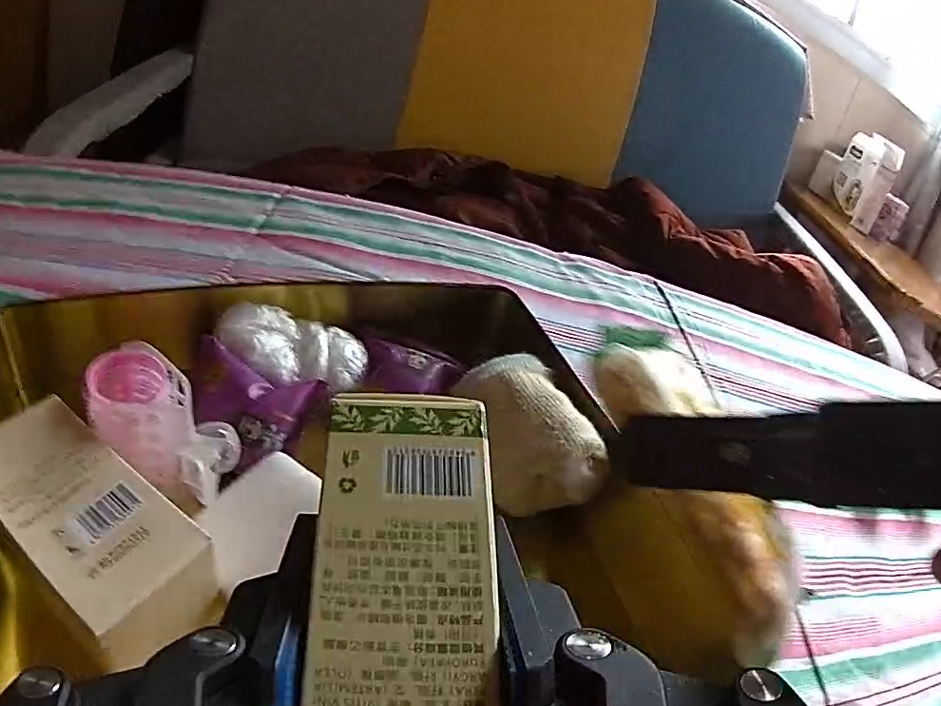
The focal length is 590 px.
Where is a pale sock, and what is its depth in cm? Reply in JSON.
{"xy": [543, 427], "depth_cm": 24.6}
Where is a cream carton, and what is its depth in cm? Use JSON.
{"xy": [86, 522], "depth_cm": 16.1}
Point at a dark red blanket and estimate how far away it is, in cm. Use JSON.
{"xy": [590, 208], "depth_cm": 79.1}
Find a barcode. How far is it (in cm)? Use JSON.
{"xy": [407, 465], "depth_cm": 10.7}
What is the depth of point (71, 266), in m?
0.339
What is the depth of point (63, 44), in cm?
102.2
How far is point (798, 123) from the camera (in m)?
0.869
